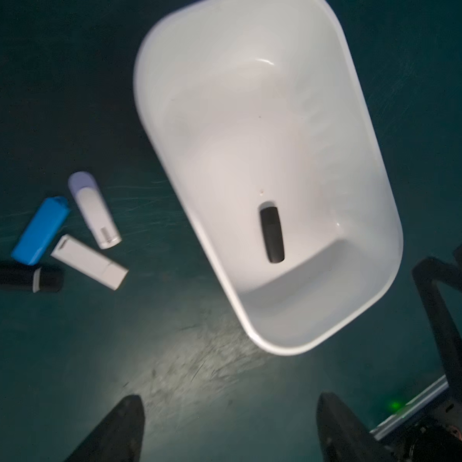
how far forward along the gripper's axis is the black usb flash drive seen at [272, 233] relative to the finger tips -> 17.1 cm ahead.
My fingers vs the black usb flash drive seen at [272, 233]: how far apart, left to right? -> Probably 3.8 cm to the right.
